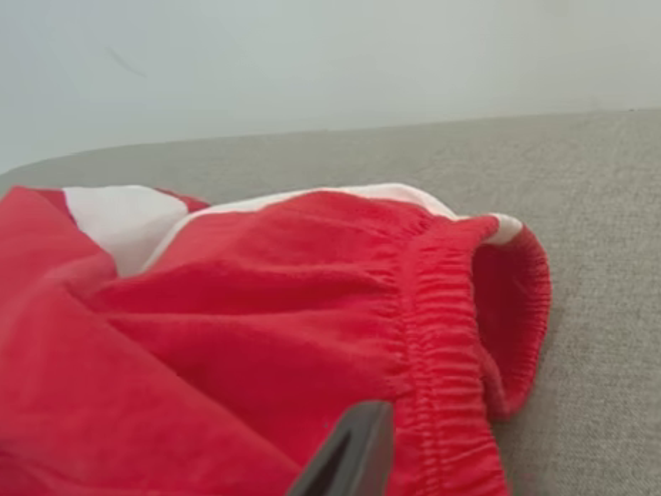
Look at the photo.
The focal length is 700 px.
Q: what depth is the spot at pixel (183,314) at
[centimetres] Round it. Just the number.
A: 16
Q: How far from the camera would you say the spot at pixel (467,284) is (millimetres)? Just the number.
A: 151
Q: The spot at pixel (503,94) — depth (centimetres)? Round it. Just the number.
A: 54
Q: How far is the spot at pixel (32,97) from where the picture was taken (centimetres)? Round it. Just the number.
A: 85
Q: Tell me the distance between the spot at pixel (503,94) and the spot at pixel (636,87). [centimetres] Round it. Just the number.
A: 10
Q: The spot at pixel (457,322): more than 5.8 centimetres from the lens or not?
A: Yes
